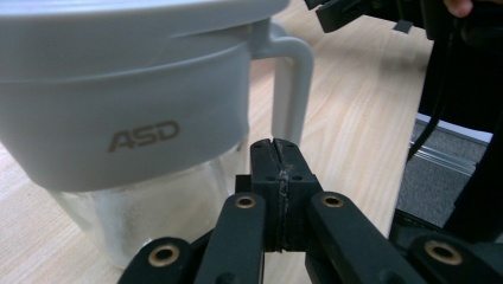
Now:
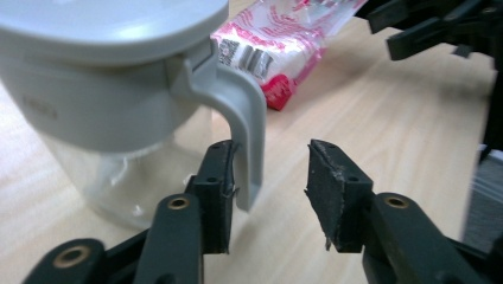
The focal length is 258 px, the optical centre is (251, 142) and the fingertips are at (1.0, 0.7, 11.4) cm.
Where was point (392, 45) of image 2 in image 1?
[321, 15]
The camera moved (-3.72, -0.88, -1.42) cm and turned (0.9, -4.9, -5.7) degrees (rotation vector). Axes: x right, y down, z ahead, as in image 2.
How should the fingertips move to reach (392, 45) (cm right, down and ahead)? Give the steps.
In image 1: (321, 15)
Lens distortion: small
Corrected for the turn = (321, 15) rotated by (-0.9, 4.9, 5.7) degrees = (357, 25)
Disparity in x = 357 − 392 = -35 px
Pixels from centre = 357 − 251 = 106 px
Depth = (focal length × move right − pixels from centre × move ahead) / disparity = (258 × (-3.72) − 106 × (-1.42)) / (-35) = (-959.76 − (-150.52)) / (-35) = -809.24 / (-35) = 23.1 cm
Right of the camera = (x − centre x) × depth / focal length = (392 − 251) × 23.1 / 258 = 12.6 cm
Down from the camera = (y − centre y) × depth / focal length = (45 − 142) × 23.1 / 258 = -8.7 cm
Offset = (right, down, depth) − fingertips = (12.6, -8.7, 23.1) − (1.0, 0.7, 11.4) = (11.6, -9.4, 11.7) cm
Between the fingers? no
